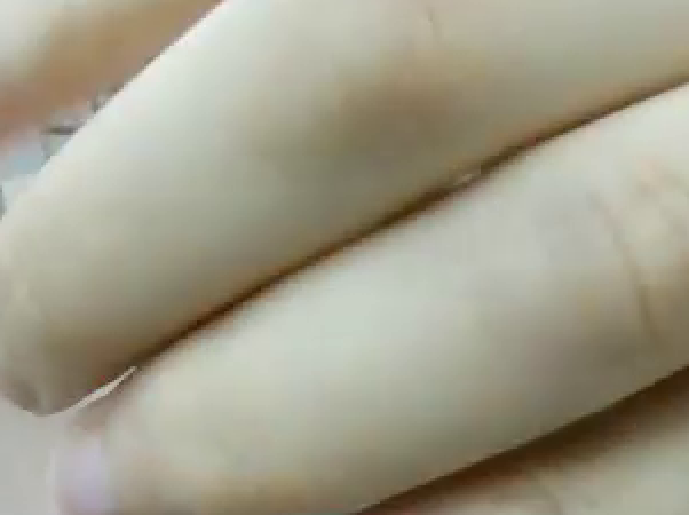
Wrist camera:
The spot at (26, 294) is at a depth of 69 mm.
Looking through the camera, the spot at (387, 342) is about 62 mm away.
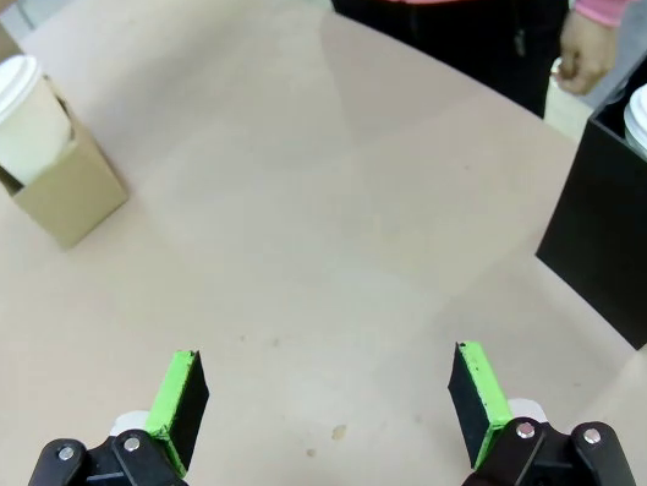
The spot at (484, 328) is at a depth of 294 mm.
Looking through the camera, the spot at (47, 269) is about 392 mm away.
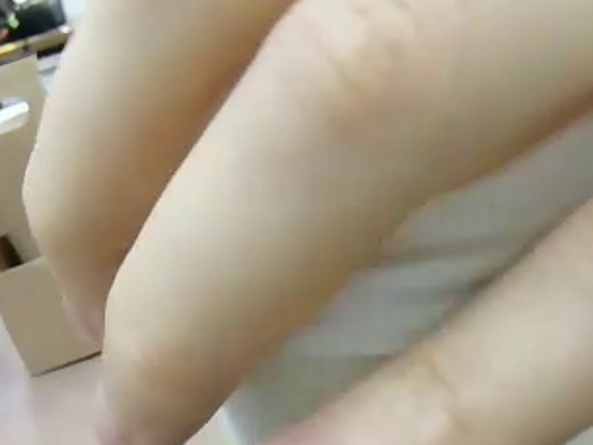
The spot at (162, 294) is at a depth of 69 mm.
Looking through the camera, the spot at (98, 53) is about 73 mm away.
